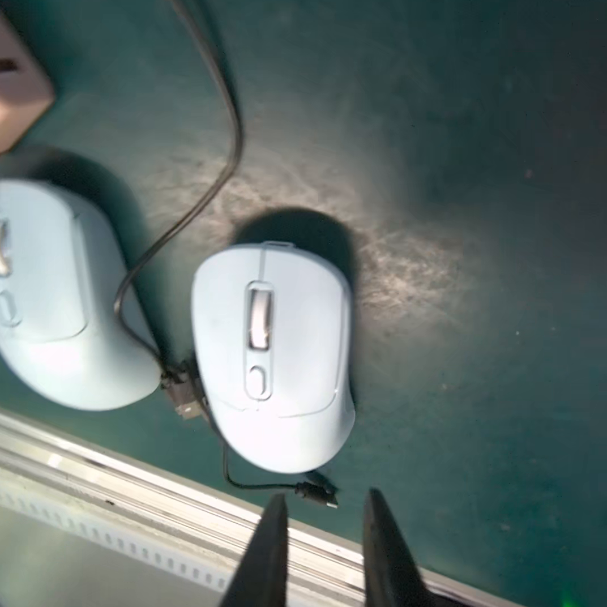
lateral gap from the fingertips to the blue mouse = left by 0.8 in
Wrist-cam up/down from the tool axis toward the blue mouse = up
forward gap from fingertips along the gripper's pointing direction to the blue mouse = 1.8 in
